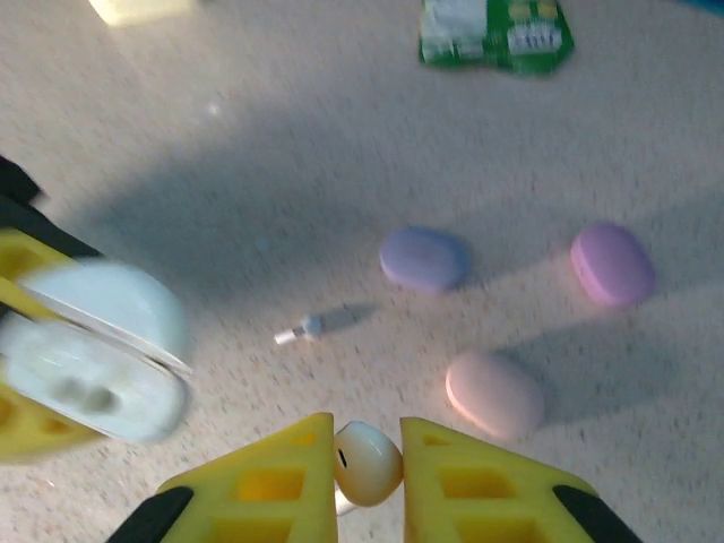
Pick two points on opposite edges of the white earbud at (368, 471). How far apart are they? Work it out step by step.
Physical span ≈ 1.6 cm
Edges: (367, 424), (369, 507)
Span in the image = √((369 - 367)² + (507 - 424)²) = 83 px
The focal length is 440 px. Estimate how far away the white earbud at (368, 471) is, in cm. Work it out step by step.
Distance from the camera = focal length × physical span / span in the image = 440 × 1.6 / 83 = 8.5 cm
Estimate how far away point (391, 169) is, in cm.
35.9
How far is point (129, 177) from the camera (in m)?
0.37
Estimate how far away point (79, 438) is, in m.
0.12
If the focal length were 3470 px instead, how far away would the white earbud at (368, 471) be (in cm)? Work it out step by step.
Distance from the camera = focal length × physical span / span in the image = 3470 × 1.6 / 83 = 66.9 cm
